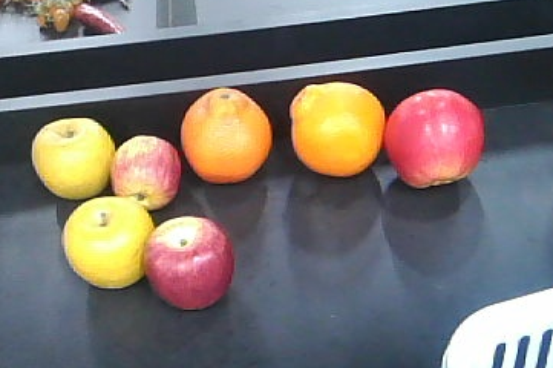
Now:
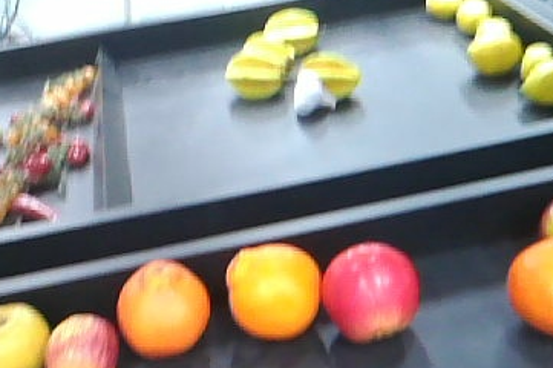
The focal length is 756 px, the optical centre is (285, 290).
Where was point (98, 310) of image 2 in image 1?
[162, 131]
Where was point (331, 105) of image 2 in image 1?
out of view
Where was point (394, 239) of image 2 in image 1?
[465, 87]
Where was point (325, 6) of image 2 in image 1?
out of view
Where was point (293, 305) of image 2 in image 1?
[355, 145]
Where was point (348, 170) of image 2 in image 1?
[425, 7]
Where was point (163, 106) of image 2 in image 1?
out of view
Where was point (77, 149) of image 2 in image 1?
out of view
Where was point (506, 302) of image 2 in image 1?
out of view
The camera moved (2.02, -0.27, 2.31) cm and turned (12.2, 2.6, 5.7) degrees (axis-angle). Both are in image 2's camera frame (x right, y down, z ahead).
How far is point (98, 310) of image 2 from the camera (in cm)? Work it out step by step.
Same point in image 1: (162, 131)
Lens distortion: small
Without the rotation = (162, 131) rotated by (-12.2, -2.6, -5.7) degrees = (122, 308)
Shift in x = 122 − 98 = 24 px
Pixels from centre = 122 − 285 = -163 px
Depth = (focal length × move right − pixels from centre × move ahead) / shift = (756 × 2.02 − (-163) × 2.31) / 24 = (1527.12 − (-376.53)) / 24 = 1903.65 / 24 = 79.3 cm
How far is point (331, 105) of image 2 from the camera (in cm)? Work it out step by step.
Same point in image 1: out of view, so can't triangulate
Depth by eye ≈ 118.1 cm
